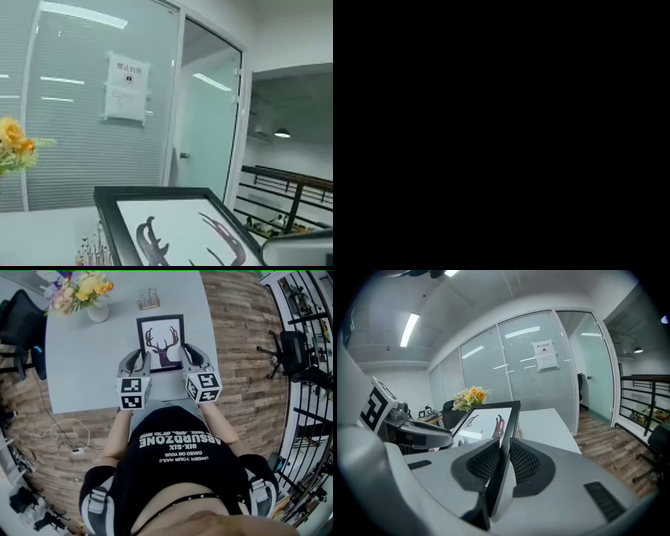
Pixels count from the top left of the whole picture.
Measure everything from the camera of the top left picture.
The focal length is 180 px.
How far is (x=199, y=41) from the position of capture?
7.055ft

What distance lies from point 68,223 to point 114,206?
23.26 inches

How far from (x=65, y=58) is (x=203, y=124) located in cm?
180.1

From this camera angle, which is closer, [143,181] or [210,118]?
[143,181]

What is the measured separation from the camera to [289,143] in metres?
5.34

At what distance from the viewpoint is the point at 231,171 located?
6.783 ft

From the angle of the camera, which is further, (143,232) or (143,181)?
(143,181)

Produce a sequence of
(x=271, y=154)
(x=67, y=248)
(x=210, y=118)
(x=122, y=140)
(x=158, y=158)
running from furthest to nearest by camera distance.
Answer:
(x=271, y=154) → (x=210, y=118) → (x=158, y=158) → (x=122, y=140) → (x=67, y=248)

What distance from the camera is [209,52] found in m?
2.34

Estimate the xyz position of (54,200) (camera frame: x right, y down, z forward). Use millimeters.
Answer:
(-762, 416, 1065)

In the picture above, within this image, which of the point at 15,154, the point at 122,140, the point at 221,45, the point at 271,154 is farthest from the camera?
the point at 271,154

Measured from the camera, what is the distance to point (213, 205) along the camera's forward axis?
0.605 ft

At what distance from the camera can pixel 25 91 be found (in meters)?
1.02

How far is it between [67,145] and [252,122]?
4716mm

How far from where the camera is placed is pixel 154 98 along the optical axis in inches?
60.71

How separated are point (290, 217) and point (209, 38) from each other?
2038 mm

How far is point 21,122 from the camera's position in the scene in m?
0.99

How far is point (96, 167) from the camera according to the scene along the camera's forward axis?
1.25m

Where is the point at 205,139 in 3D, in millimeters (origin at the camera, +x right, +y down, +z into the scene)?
(508, 68, 2441)

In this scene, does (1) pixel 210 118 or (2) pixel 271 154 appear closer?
(1) pixel 210 118

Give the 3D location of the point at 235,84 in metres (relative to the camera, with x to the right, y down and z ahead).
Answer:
(0.792, -0.582, 2.216)

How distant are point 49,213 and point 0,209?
2.080 ft

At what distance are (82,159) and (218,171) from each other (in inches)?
62.84
